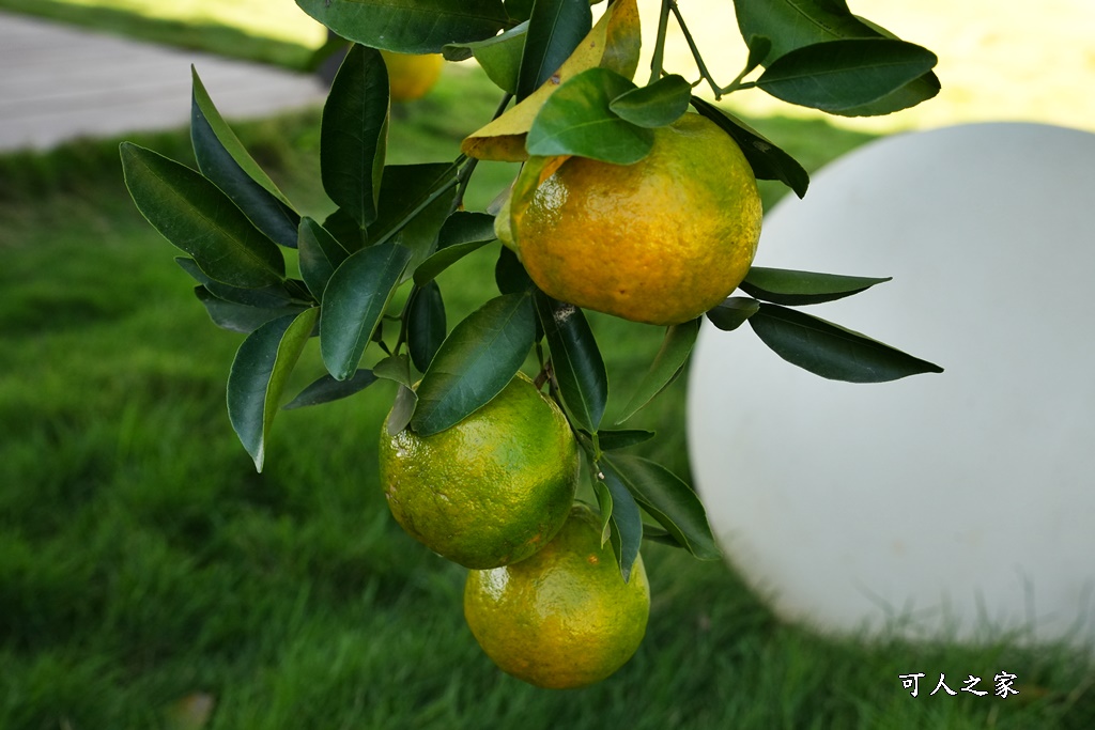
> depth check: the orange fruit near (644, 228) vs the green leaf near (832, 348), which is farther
green leaf
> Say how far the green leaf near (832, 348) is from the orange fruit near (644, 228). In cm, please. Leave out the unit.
9.2
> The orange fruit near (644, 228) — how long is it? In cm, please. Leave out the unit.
6.6
